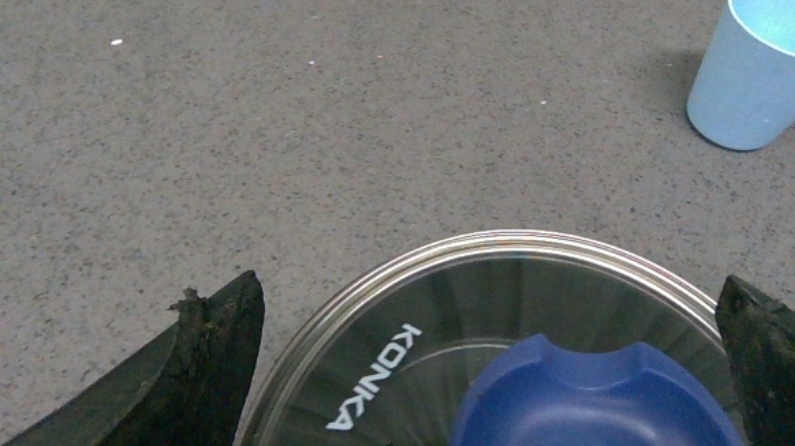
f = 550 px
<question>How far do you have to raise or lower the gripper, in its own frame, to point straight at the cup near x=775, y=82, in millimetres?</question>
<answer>Down 25 millimetres</answer>
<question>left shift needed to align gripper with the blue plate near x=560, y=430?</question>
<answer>No</answer>
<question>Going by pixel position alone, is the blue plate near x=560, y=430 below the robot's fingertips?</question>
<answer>Yes</answer>
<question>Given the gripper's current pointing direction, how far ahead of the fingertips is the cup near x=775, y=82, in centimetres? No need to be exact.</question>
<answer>20 centimetres</answer>
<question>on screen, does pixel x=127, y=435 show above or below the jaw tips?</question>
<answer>Below</answer>
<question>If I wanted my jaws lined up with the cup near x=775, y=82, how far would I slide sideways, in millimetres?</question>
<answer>Right 170 millimetres</answer>
